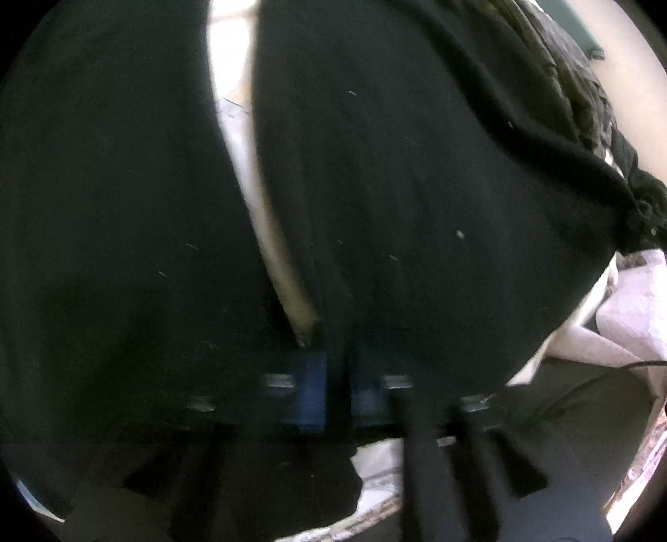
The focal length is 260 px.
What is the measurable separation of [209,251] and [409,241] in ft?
0.318

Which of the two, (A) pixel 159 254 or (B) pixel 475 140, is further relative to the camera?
(B) pixel 475 140

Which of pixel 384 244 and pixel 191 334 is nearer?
pixel 191 334

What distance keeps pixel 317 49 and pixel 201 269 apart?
14.0 cm

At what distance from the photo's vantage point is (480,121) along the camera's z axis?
13.9 cm

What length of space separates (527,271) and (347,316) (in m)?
0.136

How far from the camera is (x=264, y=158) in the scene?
0.109 m

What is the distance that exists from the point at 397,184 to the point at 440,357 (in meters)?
0.099

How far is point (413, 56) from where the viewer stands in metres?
0.127

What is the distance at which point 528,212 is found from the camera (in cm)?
14.6

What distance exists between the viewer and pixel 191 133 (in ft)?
0.325

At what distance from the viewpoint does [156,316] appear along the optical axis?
0.098 m

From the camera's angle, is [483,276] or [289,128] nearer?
[289,128]

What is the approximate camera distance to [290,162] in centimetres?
11.2

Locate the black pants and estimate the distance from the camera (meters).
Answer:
(417, 208), 0.129 meters

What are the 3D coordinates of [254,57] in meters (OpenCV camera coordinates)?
(-0.044, -0.116, 0.101)

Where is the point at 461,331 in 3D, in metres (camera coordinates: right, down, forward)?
(0.074, 0.037, 0.135)

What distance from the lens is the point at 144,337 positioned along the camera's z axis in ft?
0.313
